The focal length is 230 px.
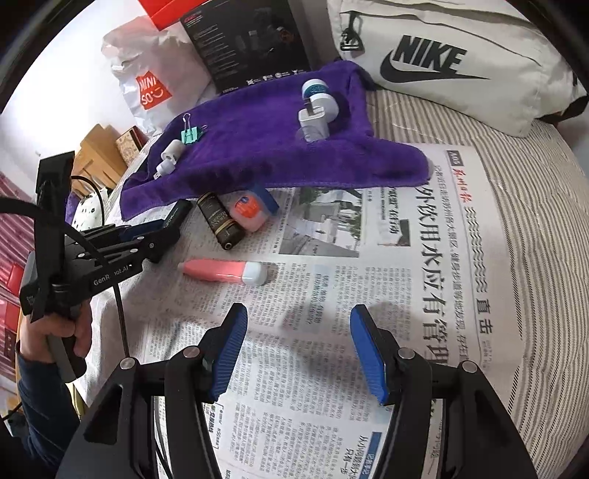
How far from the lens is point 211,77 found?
0.352 metres

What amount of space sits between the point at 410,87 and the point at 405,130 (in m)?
0.089

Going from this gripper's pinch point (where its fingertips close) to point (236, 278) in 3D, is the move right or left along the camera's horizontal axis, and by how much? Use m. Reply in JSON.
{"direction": "left", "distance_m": 0.047}

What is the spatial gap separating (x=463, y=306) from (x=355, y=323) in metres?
0.076

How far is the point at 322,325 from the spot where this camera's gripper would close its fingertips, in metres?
0.017

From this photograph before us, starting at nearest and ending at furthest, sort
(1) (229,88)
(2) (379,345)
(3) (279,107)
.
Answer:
(2) (379,345) → (3) (279,107) → (1) (229,88)

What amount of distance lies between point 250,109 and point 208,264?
0.893 feet

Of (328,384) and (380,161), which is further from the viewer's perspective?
(380,161)

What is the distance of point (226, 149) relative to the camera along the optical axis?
0.863 ft

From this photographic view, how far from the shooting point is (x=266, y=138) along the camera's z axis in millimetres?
247

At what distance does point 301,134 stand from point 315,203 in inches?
4.09

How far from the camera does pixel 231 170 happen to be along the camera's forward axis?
0.636 feet

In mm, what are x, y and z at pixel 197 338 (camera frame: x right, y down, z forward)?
(-77, 66, 150)

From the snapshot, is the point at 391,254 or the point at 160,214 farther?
the point at 160,214

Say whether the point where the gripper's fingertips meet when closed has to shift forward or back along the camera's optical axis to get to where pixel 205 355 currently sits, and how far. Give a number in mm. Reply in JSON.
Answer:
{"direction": "back", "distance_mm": 58}

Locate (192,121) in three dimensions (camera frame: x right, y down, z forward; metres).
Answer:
(-0.197, -0.239, 0.336)

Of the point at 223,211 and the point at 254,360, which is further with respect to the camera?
the point at 223,211

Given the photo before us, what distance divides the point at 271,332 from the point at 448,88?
1.049ft

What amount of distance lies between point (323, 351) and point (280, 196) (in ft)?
0.444

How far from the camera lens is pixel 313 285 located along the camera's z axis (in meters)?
0.151

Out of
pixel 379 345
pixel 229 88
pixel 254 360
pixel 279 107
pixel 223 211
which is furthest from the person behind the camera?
pixel 229 88

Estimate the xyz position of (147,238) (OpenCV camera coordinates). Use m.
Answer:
(-0.141, -0.011, 0.177)

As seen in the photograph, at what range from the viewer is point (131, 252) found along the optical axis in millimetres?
144

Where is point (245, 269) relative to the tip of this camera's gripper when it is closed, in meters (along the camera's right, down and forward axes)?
(-0.040, -0.023, 0.030)

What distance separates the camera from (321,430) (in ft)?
0.338

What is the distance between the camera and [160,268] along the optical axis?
20.3 centimetres

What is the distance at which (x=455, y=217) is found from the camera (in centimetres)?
14.0
